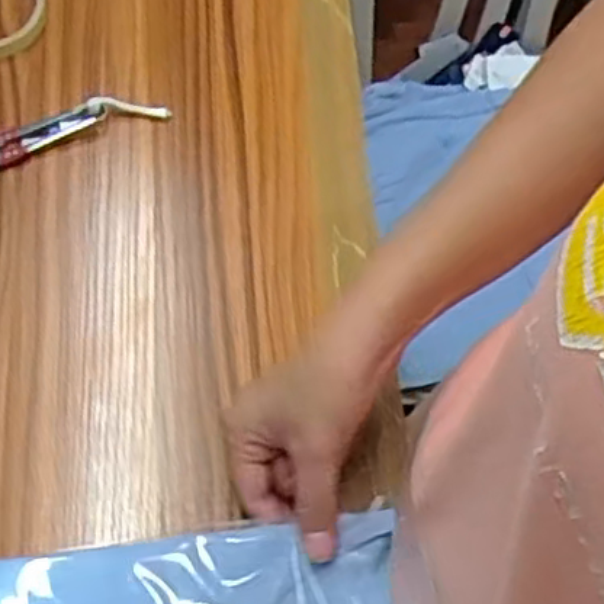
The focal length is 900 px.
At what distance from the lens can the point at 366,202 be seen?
0.56 metres

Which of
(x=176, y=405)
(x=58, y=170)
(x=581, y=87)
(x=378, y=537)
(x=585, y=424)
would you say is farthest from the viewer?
(x=58, y=170)

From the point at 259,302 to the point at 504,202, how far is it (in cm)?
16.6

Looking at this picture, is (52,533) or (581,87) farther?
(52,533)

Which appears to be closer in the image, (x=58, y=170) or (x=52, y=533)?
(x=52, y=533)

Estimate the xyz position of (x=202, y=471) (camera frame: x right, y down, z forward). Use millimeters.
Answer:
(-51, 87, 459)

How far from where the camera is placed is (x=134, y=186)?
21.29 inches

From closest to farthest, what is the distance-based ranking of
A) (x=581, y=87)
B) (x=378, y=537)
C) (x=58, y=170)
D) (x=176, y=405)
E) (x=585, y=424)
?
(x=585, y=424), (x=581, y=87), (x=378, y=537), (x=176, y=405), (x=58, y=170)

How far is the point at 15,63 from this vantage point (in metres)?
0.58

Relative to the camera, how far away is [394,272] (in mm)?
399

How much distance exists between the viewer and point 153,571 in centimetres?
40.4

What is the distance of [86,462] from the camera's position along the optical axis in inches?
17.95

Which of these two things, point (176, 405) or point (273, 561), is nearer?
point (273, 561)

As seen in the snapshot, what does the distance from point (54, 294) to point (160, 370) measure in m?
0.08

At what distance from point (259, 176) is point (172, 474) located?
20.2cm

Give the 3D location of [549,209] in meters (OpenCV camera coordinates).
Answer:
(0.106, -0.040, 0.400)

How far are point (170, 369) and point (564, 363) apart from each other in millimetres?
296

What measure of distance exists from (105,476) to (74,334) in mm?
85

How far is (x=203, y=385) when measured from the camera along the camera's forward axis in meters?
0.48

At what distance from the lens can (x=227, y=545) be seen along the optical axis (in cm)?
41.7

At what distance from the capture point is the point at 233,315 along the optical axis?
506 millimetres

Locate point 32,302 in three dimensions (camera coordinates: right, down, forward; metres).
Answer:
(-0.153, 0.001, 0.500)

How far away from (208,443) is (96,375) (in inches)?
2.86
